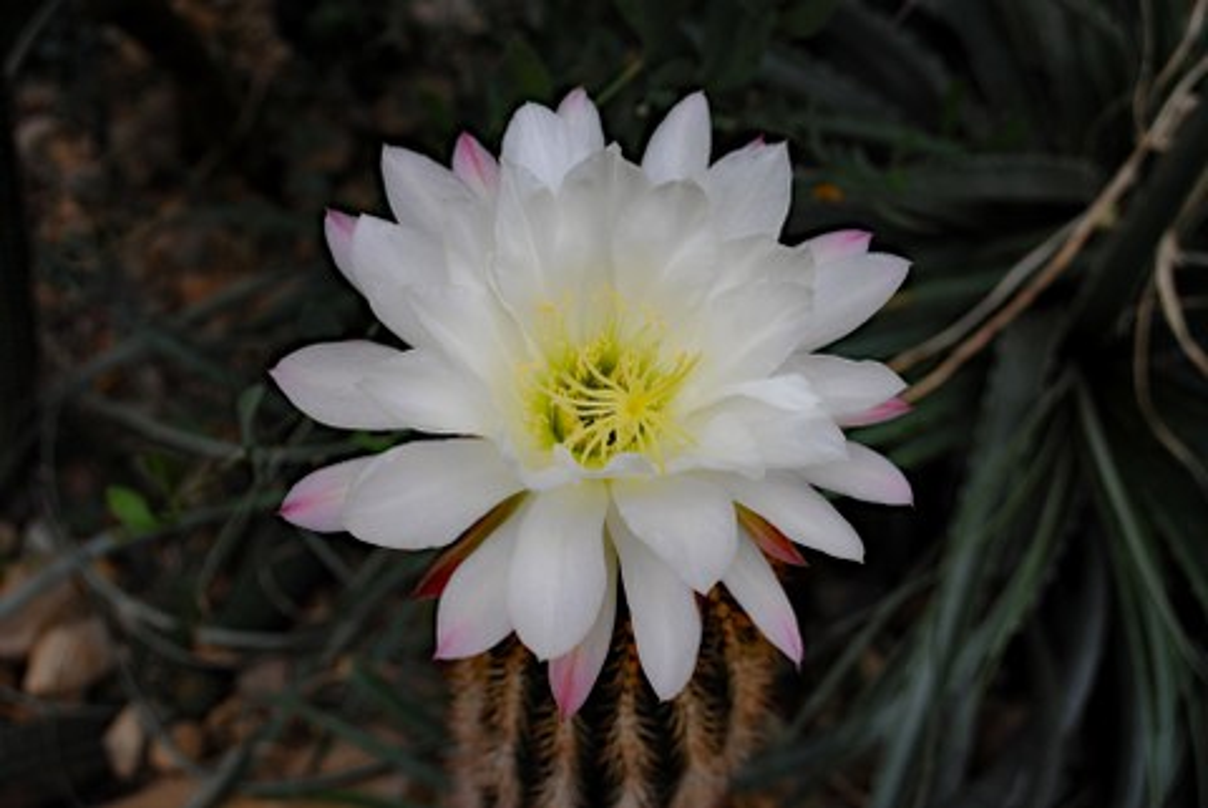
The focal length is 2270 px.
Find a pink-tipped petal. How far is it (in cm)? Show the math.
Position in the image: (658, 612)
Edge pixels: (622, 519), (683, 688)
Size in the image = sqrt((683 - 622)^2 + (688 - 519)^2) = 180 px
True size: about 4.4 cm
Depth = focal length * true size / size in the image = 2270 * 4.4 / 180 = 55.5 cm
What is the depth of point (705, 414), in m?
0.569
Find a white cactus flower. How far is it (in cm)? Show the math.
Position in the image: (600, 388)
Edge pixels: (288, 358), (897, 414)
Size in the image = sqrt((897 - 288)^2 + (414 - 358)^2) = 612 px
True size: about 15.1 cm
Depth = focal length * true size / size in the image = 2270 * 15.1 / 612 = 56.0 cm
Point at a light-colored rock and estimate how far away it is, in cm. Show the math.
Position in the image: (127, 743)
Edge pixels: (122, 779), (129, 706)
Size in the image = sqrt((129 - 122)^2 + (779 - 706)^2) = 73 px
True size: about 3.1 cm
Depth = focal length * true size / size in the image = 2270 * 3.1 / 73 = 96.4 cm
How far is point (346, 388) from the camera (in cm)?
56.4
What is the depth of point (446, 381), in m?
0.547
